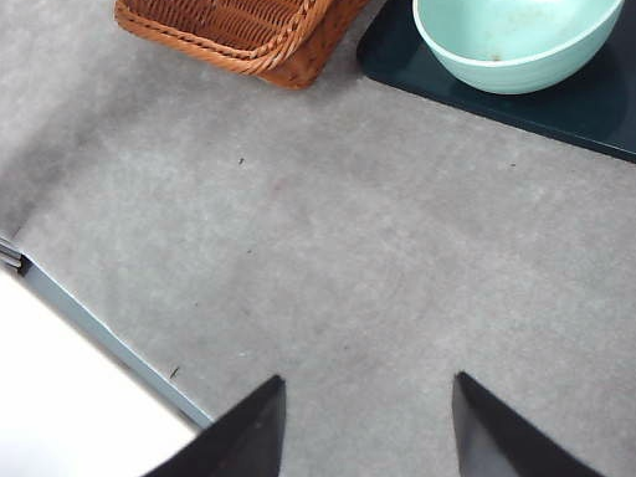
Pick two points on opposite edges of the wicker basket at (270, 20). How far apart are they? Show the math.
Actual size ≈ 17.6 cm
Edges: (119, 24), (348, 24)
Size in the image = 348 - 119 = 229 px
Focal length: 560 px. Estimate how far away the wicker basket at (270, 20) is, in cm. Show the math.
Depth = focal length · actual size / size in the image = 560 · 17.6 / 229 = 43.0 cm
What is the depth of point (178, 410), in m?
0.352
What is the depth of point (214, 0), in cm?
48.9
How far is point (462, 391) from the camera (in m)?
0.111
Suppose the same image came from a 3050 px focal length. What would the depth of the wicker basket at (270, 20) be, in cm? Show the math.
Depth = focal length · actual size / size in the image = 3050 · 17.6 / 229 = 234.4 cm
